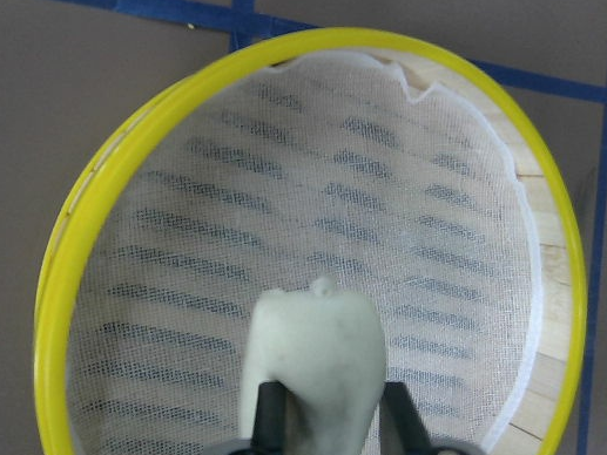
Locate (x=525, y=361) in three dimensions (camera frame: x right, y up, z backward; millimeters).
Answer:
(105, -64, -261)

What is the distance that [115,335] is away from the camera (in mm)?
197

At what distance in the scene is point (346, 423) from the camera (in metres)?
0.158

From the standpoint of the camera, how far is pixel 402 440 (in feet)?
0.418

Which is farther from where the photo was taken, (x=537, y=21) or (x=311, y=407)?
(x=537, y=21)

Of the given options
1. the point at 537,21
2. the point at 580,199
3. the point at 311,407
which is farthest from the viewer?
the point at 580,199

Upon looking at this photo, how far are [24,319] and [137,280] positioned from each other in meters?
0.045

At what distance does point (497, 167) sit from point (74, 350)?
0.625 feet

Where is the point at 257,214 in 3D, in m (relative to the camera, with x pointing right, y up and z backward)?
(-0.018, 0.005, -0.218)

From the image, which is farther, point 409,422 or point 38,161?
point 38,161

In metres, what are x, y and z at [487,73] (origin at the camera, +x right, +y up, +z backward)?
(0.099, 0.083, -0.291)

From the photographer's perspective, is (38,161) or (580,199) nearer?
(38,161)

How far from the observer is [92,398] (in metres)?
0.194

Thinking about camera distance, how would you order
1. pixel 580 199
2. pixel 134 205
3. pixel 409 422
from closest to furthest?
pixel 409 422
pixel 134 205
pixel 580 199

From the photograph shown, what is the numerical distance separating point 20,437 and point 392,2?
0.247 meters

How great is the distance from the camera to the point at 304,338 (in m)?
0.156

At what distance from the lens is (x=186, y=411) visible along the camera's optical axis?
209 mm

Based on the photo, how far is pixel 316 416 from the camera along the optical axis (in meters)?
0.156

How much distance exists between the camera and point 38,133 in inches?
7.77

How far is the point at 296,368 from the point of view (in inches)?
6.06

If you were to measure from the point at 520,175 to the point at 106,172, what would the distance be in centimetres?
17.8

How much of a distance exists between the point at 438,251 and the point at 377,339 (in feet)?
0.346

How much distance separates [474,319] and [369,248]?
0.067 meters
